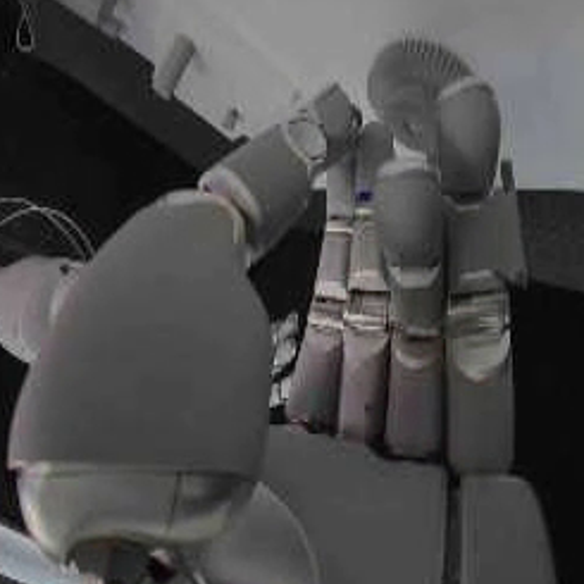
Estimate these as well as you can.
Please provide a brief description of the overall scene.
A grey, jointed robotic hand occupies most of the view, with its fingers extending towards the top of the frame. A ridged, rounded object is situated by the fingertips, and the background consists of dark areas and a pale surface.

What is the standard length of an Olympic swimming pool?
50 metres.

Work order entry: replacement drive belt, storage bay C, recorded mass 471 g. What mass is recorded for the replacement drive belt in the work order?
The recorded mass of the replacement drive belt is 471 g.

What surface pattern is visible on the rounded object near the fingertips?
The rounded object has a row of fine parallel ridges along its edge.

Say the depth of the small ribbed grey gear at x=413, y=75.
12.8cm.

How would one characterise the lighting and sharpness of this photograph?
The photograph is dim and somewhat blurred.

